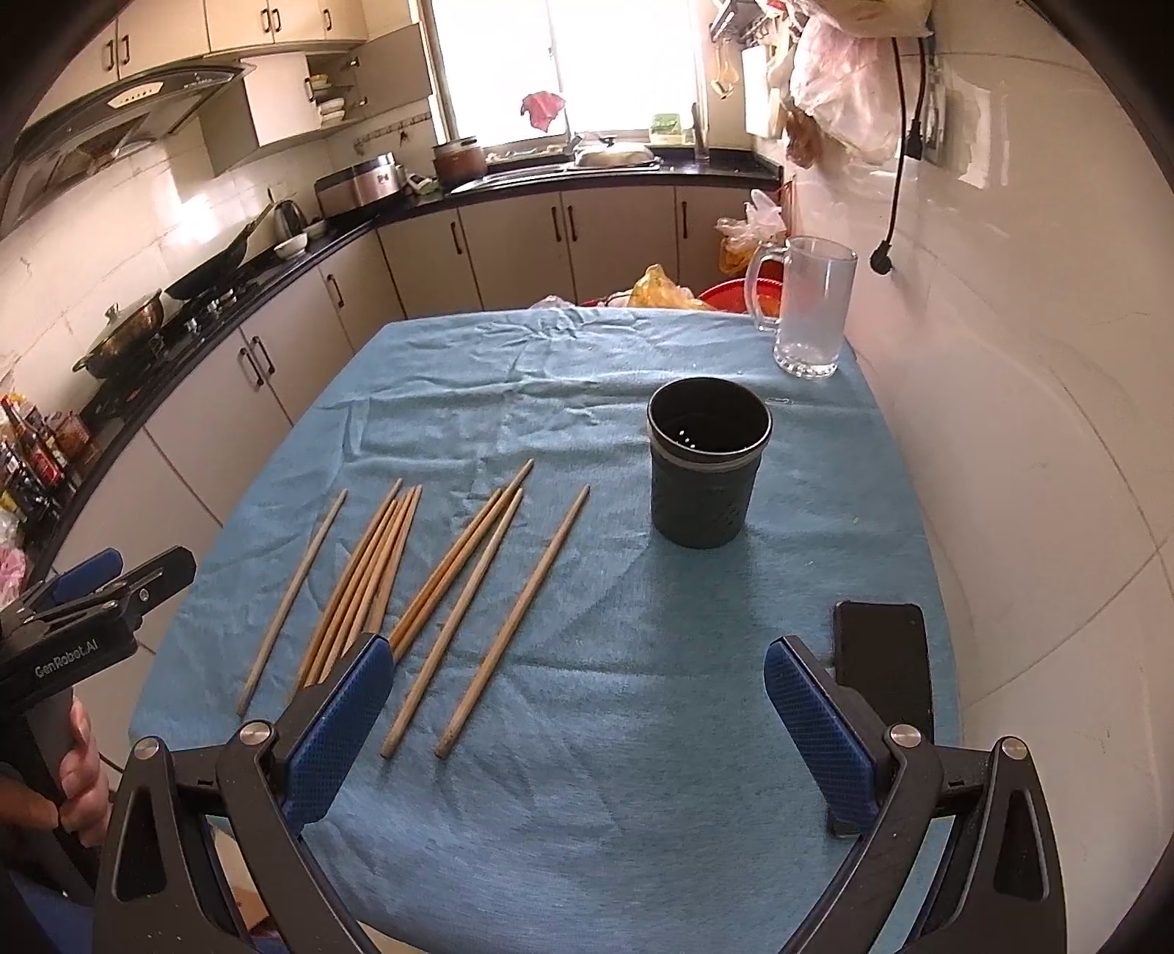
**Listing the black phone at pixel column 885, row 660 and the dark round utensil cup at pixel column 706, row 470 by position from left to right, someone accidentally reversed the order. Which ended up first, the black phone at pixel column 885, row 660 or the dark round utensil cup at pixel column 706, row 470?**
The black phone.

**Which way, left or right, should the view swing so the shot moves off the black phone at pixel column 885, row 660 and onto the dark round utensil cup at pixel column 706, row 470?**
Left.

